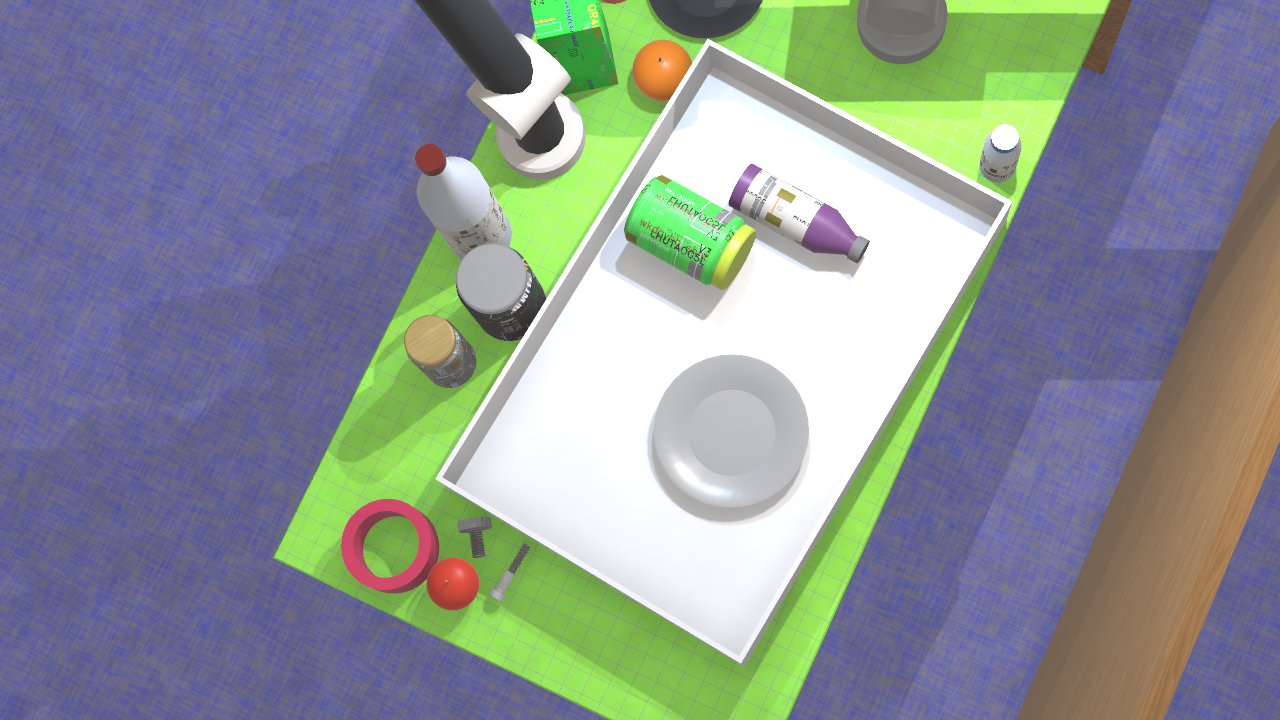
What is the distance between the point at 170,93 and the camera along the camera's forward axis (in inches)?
130.93

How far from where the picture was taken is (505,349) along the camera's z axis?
90.57 inches

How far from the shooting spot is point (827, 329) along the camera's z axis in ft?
7.429

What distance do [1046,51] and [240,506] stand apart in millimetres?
1538

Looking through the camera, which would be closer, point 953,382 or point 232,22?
point 953,382

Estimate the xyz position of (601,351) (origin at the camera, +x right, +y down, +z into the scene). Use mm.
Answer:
(-45, -10, 2285)

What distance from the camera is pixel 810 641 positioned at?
86.46 inches

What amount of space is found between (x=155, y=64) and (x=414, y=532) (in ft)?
4.604

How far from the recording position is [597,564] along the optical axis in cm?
223.5

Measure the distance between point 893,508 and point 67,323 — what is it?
1397 mm

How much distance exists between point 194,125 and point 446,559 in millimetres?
1368

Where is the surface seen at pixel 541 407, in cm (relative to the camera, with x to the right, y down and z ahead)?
(-11.5, 5.5, 227.9)

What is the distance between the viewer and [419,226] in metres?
3.233

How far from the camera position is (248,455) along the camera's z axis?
10.437 ft

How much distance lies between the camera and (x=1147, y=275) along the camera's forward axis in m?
3.097

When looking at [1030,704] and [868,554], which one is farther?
[868,554]

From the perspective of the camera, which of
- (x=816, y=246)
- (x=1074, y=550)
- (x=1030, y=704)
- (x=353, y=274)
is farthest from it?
(x=353, y=274)
